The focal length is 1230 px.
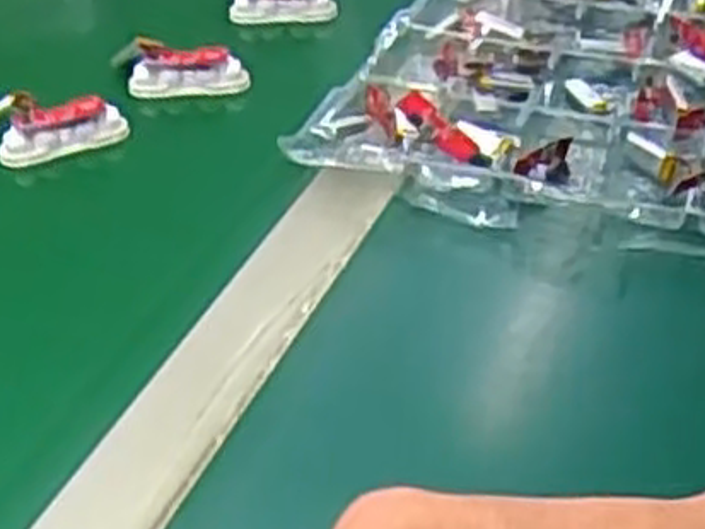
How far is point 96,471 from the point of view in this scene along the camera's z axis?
436mm

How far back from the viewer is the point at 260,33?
72.9 cm

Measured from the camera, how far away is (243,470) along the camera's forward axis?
1.521 ft

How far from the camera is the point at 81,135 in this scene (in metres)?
0.612

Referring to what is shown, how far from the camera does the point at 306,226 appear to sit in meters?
0.533

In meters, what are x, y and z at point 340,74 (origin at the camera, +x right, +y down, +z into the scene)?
(-0.007, -0.115, 0.742)

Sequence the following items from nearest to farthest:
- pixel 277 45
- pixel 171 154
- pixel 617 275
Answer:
pixel 617 275
pixel 171 154
pixel 277 45

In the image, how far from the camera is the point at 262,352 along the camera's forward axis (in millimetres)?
481

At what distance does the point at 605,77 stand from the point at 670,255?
0.156 metres

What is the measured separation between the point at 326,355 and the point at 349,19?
32.1cm

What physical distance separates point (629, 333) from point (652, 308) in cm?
1.5

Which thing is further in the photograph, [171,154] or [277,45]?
[277,45]

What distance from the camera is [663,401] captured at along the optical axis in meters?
0.525

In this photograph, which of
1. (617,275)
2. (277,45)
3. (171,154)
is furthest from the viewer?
(277,45)

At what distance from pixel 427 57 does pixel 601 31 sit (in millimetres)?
105

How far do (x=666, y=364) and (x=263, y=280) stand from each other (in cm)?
17.5

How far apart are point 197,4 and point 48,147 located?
509mm

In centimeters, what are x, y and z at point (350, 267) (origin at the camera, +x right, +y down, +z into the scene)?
(0.0, 0.1, 53.2)

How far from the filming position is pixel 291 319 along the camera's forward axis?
49.7 centimetres

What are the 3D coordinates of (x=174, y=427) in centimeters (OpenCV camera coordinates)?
(-6.3, 5.8, 45.2)

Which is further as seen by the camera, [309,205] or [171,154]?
[171,154]

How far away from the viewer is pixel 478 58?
65.5 centimetres
